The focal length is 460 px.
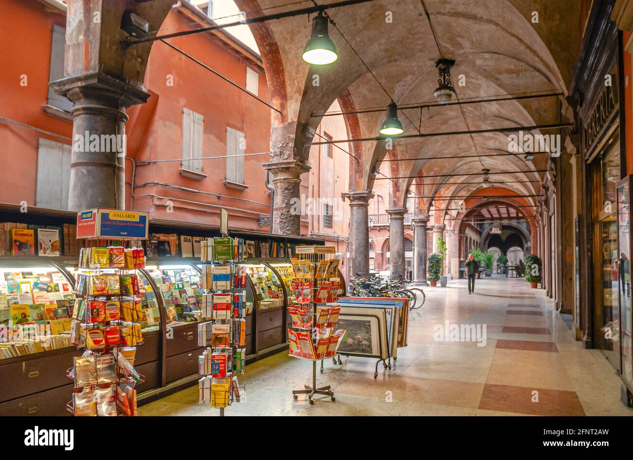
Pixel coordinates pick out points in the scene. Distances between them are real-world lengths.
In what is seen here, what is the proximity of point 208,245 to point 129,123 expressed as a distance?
917 centimetres

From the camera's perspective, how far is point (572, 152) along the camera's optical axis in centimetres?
764

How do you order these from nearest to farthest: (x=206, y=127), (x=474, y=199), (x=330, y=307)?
(x=330, y=307), (x=206, y=127), (x=474, y=199)

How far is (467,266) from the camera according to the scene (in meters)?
16.2

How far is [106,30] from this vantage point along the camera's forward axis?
5297 millimetres

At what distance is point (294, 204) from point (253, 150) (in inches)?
299

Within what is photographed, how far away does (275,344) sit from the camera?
6.38 meters

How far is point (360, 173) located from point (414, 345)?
21.6 ft

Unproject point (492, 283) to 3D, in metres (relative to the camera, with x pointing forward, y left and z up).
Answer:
(23.16, -8.81, -2.69)

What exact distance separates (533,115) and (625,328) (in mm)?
8591

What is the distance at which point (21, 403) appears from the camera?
3158 mm

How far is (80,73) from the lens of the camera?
16.8 feet

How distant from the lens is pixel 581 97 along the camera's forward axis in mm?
6711

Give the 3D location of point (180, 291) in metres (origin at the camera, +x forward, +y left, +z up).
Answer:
(4.79, 1.41, -0.64)

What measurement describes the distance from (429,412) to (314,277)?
1606mm

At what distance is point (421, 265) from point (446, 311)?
356 inches

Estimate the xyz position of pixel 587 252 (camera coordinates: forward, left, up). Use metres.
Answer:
(6.39, -3.74, -0.31)

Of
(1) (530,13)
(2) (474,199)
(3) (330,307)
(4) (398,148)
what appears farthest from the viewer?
(2) (474,199)

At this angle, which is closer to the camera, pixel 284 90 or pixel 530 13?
pixel 530 13

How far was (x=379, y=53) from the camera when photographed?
9.63 m

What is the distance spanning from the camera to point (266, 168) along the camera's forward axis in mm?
8656

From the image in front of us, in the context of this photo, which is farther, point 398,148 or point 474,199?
point 474,199

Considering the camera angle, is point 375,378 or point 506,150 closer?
point 375,378
